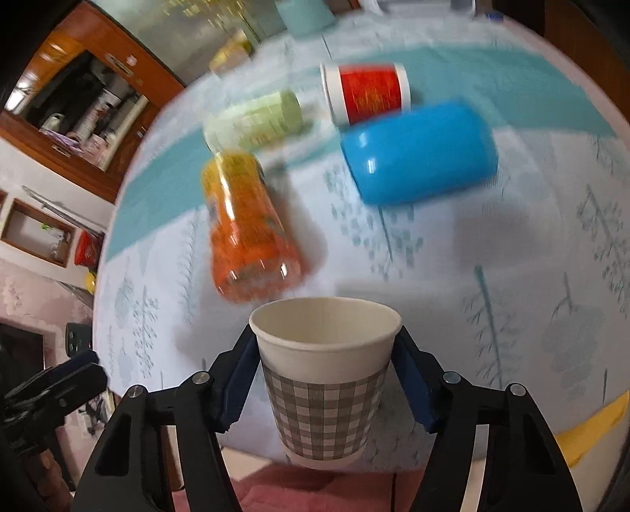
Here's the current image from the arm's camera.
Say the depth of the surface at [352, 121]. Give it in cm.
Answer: 20.5 cm
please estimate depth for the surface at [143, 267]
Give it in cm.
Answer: 30.1 cm
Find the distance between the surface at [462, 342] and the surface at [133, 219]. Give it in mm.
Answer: 553 mm
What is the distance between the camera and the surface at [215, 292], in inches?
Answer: 8.9 in
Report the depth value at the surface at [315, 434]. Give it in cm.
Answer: 9.0 cm
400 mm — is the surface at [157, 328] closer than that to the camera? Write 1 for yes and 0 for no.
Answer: 1
